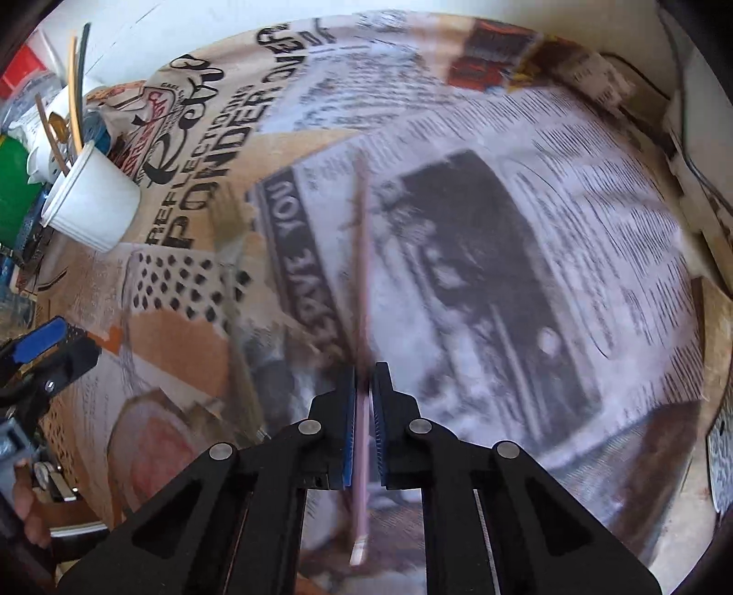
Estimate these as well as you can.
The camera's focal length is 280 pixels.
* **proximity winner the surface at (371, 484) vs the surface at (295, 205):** the surface at (371, 484)
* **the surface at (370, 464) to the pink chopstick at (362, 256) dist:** 10.3 cm
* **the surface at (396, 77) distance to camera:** 19.0 cm
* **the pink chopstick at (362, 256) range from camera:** 14.4 cm
